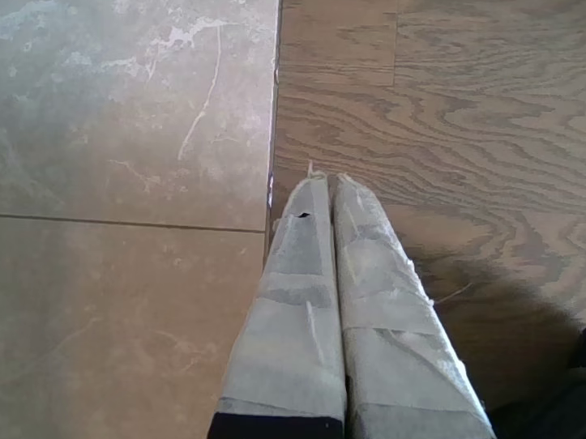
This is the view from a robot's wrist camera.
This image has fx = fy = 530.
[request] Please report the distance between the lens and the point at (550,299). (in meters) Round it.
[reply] approx. 0.60 m
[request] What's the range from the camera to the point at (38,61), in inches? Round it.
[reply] approx. 23 in
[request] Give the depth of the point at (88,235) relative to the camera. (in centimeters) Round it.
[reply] approx. 59 cm
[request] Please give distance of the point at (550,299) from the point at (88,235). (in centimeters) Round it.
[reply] approx. 54 cm
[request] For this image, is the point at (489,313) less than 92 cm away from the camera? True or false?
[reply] true
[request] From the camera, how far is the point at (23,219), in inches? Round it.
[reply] approx. 23 in
